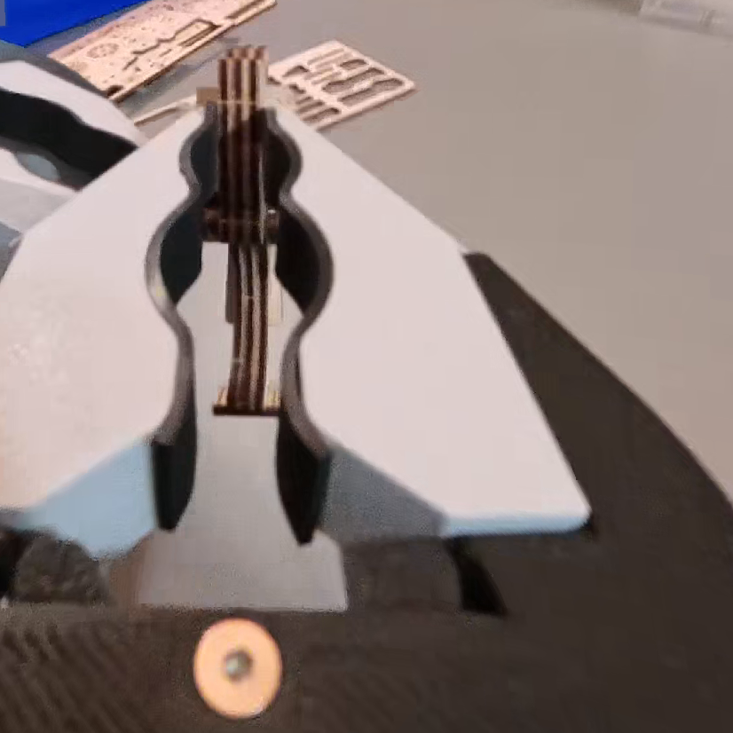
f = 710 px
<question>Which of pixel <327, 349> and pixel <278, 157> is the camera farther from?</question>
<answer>Pixel <278, 157></answer>
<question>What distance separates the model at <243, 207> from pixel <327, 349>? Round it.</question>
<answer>Roughly 7 cm</answer>
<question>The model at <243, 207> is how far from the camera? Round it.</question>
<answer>Roughly 15 cm</answer>
